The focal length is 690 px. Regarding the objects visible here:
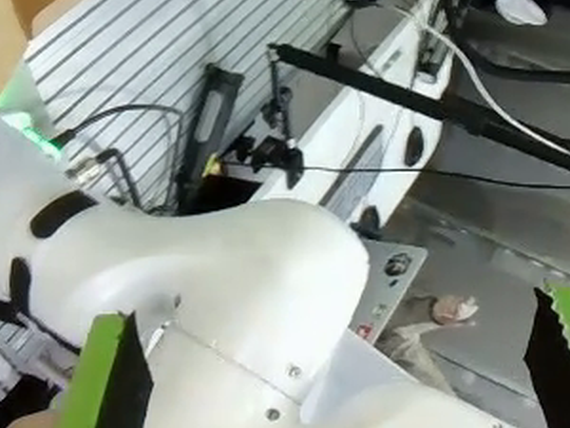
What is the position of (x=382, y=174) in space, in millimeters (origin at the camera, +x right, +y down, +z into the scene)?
(205, -82, 1435)

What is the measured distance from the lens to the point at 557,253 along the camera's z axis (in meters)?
2.923

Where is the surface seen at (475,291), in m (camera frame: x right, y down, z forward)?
(0.807, 0.340, 2.850)

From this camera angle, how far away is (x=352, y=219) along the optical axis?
1.363m

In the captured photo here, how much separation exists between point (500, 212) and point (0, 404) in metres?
2.533

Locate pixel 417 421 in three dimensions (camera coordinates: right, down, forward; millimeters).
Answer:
(86, 138, 438)

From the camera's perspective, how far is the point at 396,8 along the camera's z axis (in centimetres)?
120.7

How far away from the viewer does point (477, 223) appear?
3.075 m

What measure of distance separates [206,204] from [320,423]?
0.609 m

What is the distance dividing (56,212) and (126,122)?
0.330m

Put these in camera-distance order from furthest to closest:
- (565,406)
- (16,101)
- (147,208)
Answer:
(147,208) > (16,101) > (565,406)

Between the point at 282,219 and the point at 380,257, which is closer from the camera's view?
the point at 282,219

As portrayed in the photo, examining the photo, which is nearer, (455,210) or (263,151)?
(263,151)

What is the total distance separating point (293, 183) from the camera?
3.406 ft

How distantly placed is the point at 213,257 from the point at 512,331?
8.186 feet

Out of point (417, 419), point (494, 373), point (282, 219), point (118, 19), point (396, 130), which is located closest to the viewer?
point (417, 419)

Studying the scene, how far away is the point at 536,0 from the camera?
235.9 cm

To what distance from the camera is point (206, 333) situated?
0.433m

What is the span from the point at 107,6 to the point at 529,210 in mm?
2742

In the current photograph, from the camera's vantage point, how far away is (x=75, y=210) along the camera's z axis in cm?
50.5

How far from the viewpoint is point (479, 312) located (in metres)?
2.793

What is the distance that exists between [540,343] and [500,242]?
300.8 cm

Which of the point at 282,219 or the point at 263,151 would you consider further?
the point at 263,151
